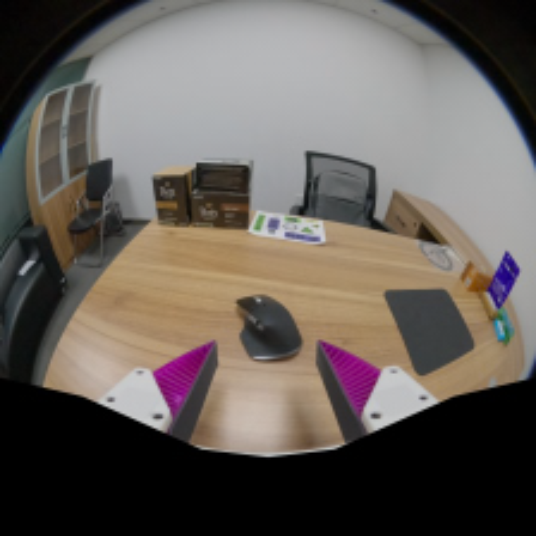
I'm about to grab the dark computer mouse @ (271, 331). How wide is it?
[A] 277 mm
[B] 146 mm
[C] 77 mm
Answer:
C
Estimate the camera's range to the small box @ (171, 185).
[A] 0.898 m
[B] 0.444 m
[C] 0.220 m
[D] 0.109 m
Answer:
B
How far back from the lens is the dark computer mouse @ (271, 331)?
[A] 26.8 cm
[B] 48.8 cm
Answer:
A
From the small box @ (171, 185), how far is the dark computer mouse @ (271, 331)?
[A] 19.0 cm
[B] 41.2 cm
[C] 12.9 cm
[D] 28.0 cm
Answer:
B
